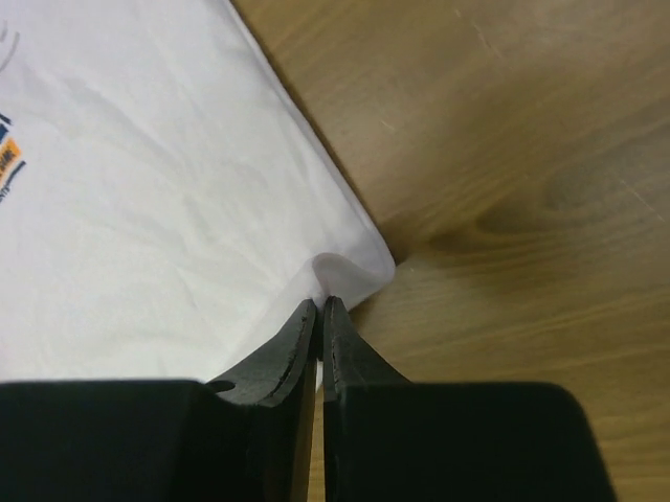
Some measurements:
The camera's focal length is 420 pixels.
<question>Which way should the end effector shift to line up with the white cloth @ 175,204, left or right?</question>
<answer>The answer is left.</answer>
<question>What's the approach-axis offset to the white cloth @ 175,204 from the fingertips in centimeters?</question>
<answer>Still 7.2 cm.</answer>
